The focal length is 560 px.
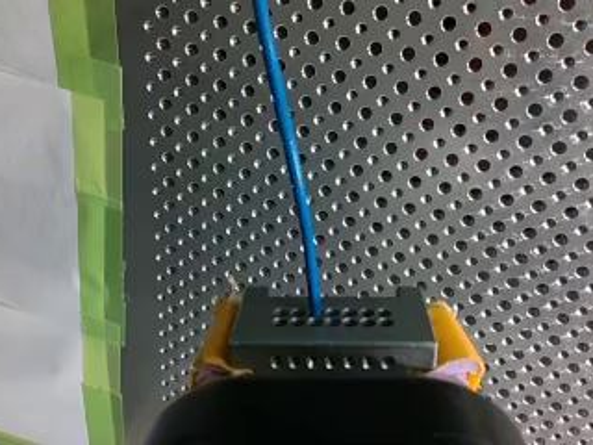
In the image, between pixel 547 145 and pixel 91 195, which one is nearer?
pixel 547 145

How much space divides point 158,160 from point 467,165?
223 millimetres

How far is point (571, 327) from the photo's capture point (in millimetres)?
388

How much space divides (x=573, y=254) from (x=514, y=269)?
0.128ft

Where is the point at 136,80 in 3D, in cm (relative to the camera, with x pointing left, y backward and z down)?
(11.1, -39.8, -9.8)

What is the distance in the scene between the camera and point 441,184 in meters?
0.37

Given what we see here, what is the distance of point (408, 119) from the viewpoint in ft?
1.16

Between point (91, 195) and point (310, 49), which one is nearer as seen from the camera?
point (310, 49)

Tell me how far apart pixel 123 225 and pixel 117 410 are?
227mm

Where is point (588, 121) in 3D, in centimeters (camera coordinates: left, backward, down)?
(-17.3, -32.5, -6.0)

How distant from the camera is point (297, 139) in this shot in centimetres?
38.2

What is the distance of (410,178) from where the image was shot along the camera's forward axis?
0.37 metres

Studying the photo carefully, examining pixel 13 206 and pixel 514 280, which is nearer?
pixel 514 280

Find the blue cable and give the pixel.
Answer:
(291, 158)

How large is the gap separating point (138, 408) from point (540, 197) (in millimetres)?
430

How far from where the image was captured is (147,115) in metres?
0.41

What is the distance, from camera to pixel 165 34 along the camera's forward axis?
376 mm

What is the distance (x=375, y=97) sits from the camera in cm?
35.5
